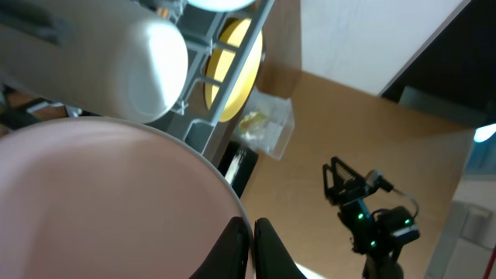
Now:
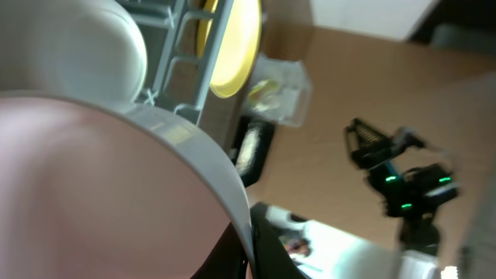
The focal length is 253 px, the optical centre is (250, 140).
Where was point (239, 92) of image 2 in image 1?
[233, 119]
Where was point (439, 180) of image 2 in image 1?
[405, 222]
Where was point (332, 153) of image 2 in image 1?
[306, 189]
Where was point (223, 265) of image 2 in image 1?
on the gripper
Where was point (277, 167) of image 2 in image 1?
[252, 197]
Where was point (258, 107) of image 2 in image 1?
[246, 135]
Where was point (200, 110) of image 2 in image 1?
[213, 126]
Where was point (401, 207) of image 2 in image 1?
[370, 244]
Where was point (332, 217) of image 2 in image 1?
[301, 253]
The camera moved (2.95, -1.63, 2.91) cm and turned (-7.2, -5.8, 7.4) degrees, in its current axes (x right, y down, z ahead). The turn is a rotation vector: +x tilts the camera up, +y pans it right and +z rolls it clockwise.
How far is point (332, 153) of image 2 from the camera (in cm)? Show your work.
In image 1: (306, 189)
Lens distortion: small
Corrected for the turn = (306, 189) rotated by (7.2, 5.8, -7.4) degrees = (336, 148)
Disparity in y = 148 − 153 = -5 px, too small to triangulate
Depth ≈ 107.5 cm
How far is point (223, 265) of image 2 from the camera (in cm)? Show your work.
In image 1: it moves with the camera, so can't triangulate
Depth ≈ 6.0 cm
